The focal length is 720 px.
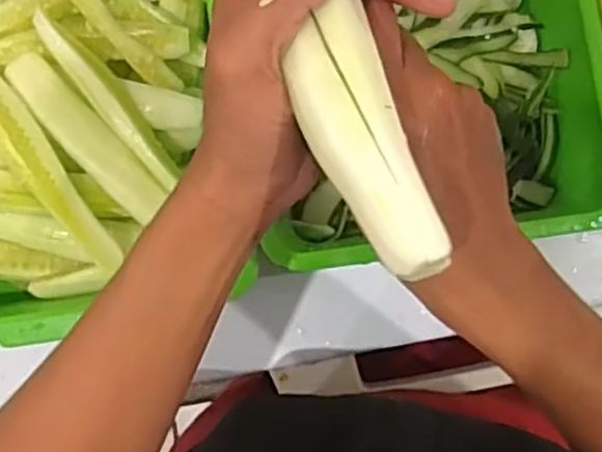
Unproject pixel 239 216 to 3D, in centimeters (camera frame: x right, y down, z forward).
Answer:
(-2.6, -0.5, 31.6)

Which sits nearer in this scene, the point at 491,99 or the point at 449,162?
the point at 449,162

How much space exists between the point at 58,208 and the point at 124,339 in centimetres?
18.0

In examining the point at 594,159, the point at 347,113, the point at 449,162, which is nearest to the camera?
the point at 347,113

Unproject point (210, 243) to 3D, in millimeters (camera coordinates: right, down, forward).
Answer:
(-39, 7, 319)

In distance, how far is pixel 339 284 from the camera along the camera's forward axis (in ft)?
1.813

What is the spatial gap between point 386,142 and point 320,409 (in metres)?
0.208

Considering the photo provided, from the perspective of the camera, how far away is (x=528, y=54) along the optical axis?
20.44 inches

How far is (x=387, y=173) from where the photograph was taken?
0.835ft

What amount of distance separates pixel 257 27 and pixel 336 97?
1.58 inches

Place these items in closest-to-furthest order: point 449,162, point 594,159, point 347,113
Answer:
point 347,113, point 449,162, point 594,159

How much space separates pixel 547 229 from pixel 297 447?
0.210 metres

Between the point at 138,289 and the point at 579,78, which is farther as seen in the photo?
the point at 579,78

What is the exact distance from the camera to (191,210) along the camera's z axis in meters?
0.314

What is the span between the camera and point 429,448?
1.184ft

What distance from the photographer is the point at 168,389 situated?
1.133ft

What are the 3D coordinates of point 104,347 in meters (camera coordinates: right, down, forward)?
(-0.085, 0.052, 0.326)

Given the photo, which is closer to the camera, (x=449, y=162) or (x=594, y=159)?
(x=449, y=162)

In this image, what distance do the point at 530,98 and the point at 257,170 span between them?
0.927 ft

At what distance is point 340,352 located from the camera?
0.555 metres

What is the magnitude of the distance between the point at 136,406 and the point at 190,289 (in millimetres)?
60

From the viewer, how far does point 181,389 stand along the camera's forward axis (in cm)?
35.2

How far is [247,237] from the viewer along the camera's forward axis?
32.7 cm
